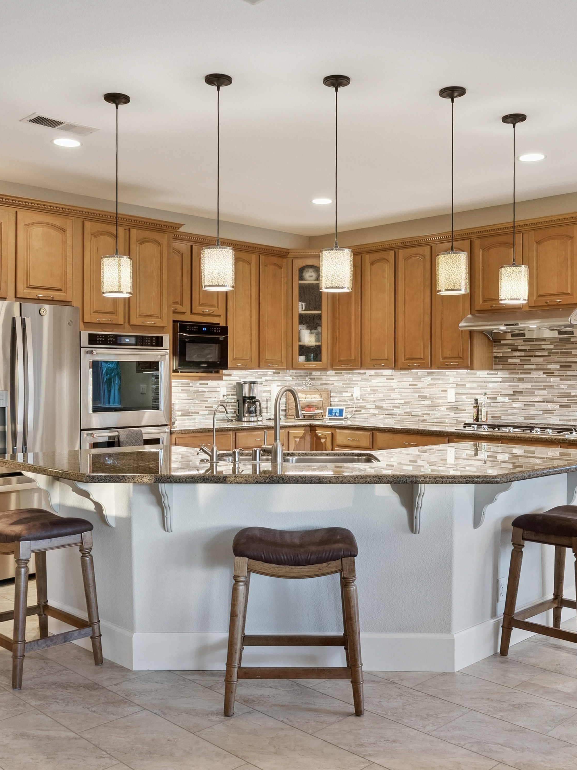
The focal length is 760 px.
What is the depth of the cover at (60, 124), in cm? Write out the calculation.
Edges: (26, 116), (92, 132)
Real size ≈ 38.1 cm
Apparent size = √((92 - 26)² + (132 - 116)²) = 68 px
Depth = focal length × real size / apparent size = 760 × 38.1 / 68 = 425.8 cm
